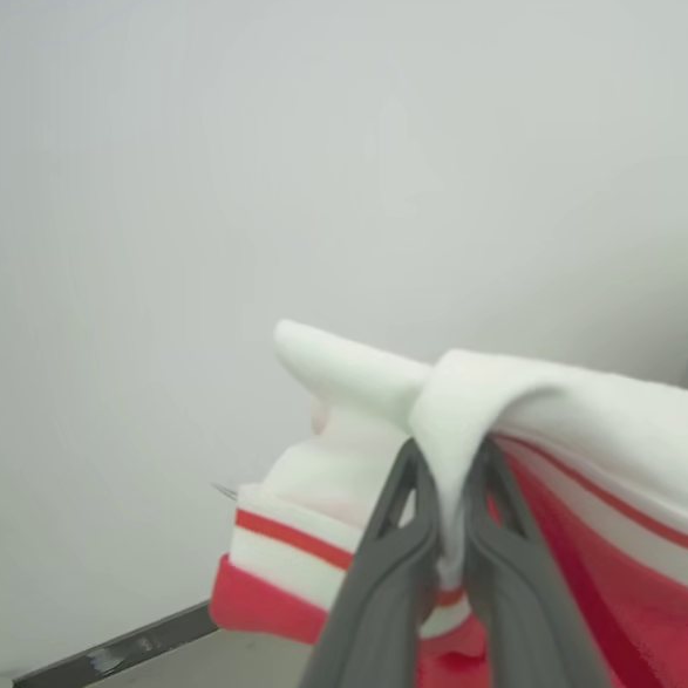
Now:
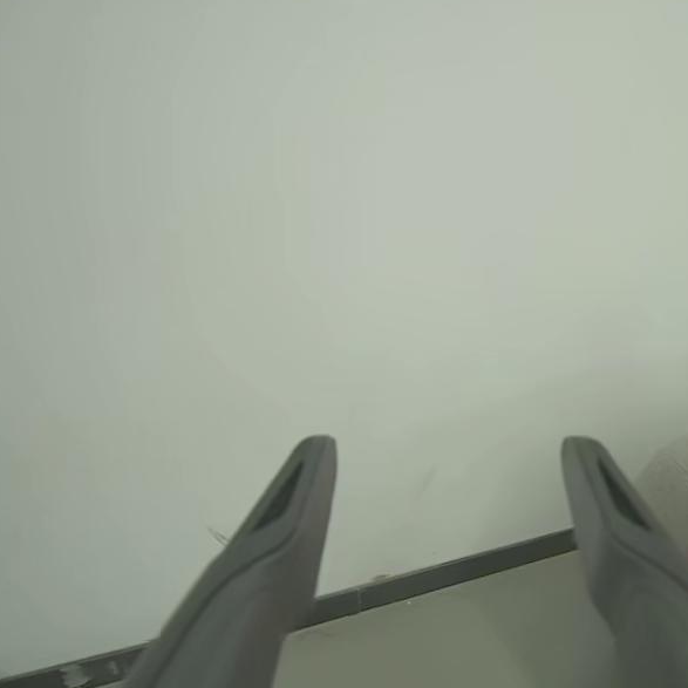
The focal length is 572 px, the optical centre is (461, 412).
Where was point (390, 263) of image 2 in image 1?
[358, 134]
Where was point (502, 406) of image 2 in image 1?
[519, 297]
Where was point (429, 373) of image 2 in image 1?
[428, 268]
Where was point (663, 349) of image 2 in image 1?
out of view
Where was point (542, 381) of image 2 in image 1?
[562, 261]
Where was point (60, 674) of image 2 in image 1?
[88, 660]
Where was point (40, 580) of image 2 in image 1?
[38, 568]
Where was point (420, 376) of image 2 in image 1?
[418, 274]
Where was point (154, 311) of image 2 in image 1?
[82, 238]
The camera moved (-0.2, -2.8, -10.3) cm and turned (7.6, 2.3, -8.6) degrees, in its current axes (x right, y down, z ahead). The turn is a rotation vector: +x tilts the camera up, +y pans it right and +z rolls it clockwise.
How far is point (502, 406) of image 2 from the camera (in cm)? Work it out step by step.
In image 1: (519, 297)
Lens distortion: small
Corrected for the turn = (519, 297) rotated by (-7.6, -2.3, 8.6) degrees = (506, 382)
Parallax in y = 382 - 406 = -24 px
Pixels from centre = 382 - 412 = -30 px
Depth = (focal length * move down - pixels from centre * move ahead) / parallax = (572 * (-2.8) - (-30) * (-10.3)) / (-24) = (-1601.6 - 309) / (-24) = -1910.6 / (-24) = 79.6 cm
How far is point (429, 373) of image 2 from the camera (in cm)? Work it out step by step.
In image 1: (428, 268)
Lens distortion: small
Corrected for the turn = (428, 268) rotated by (-7.6, -2.3, 8.6) degrees = (422, 341)
Parallax in y = 341 - 373 = -32 px
Pixels from centre = 341 - 412 = -71 px
Depth = (focal length * move down - pixels from centre * move ahead) / parallax = (572 * (-2.8) - (-71) * (-10.3)) / (-32) = (-1601.6 - 731.3) / (-32) = -2332.9 / (-32) = 72.9 cm
